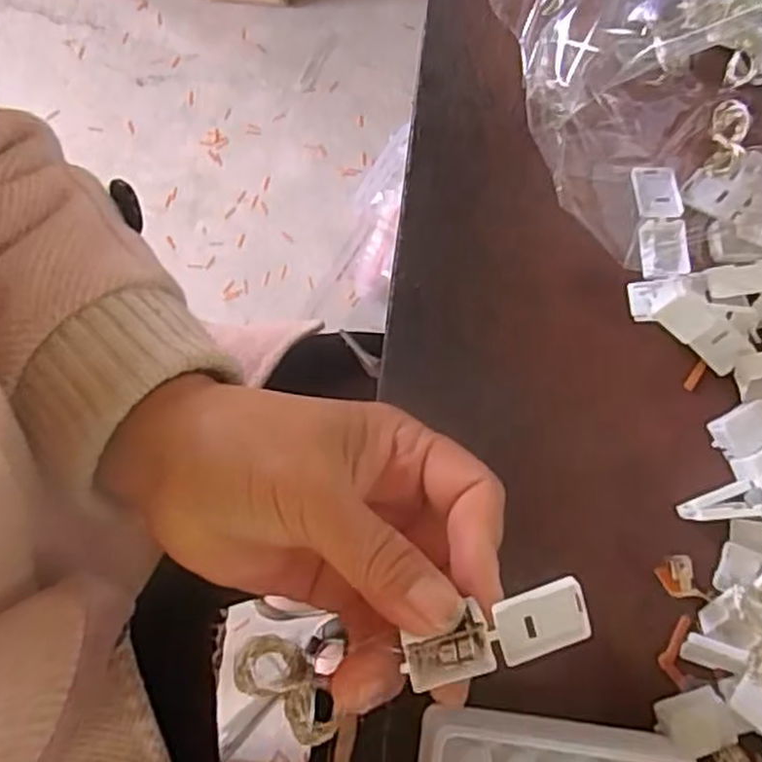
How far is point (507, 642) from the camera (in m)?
0.213
